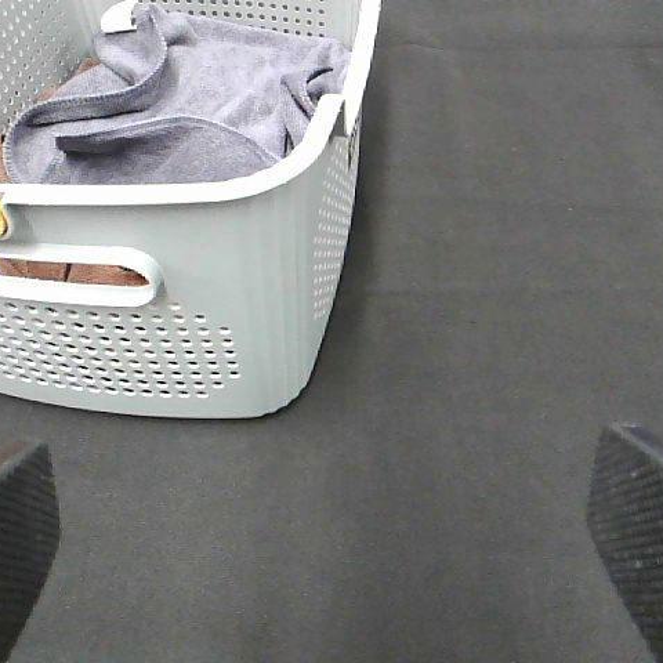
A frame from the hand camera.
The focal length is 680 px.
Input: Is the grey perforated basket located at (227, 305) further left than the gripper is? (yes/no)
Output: Yes.
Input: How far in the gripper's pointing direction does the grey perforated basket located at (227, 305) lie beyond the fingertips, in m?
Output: 0.196m.
